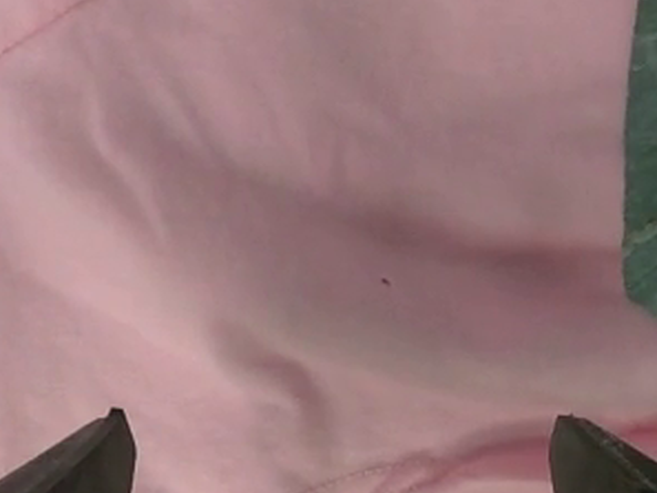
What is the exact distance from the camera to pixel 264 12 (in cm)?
19.1

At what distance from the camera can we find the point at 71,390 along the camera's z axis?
0.20 metres

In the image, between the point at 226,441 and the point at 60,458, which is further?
the point at 226,441

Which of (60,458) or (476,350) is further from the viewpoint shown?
(476,350)

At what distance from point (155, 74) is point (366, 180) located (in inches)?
2.04

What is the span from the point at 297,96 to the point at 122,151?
0.135 ft

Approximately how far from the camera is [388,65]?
189mm

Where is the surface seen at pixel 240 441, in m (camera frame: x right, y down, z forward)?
(-0.021, 0.045, 0.199)

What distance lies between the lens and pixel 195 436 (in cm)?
20.0

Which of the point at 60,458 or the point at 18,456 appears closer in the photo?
the point at 60,458

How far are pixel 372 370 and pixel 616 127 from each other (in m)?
0.07

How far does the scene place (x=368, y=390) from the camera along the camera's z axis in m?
0.20

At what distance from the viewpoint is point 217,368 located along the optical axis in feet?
0.65

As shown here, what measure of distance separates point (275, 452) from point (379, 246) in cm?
5.3

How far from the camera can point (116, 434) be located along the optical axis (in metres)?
0.14

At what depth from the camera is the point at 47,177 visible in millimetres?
199

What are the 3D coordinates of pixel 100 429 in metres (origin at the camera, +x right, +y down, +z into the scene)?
(-0.037, 0.030, 0.137)

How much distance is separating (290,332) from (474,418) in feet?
0.15

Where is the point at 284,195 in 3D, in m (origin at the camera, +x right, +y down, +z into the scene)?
(-0.010, -0.011, 0.194)

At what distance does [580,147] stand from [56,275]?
0.395 feet

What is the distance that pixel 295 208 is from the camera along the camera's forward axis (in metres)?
0.19
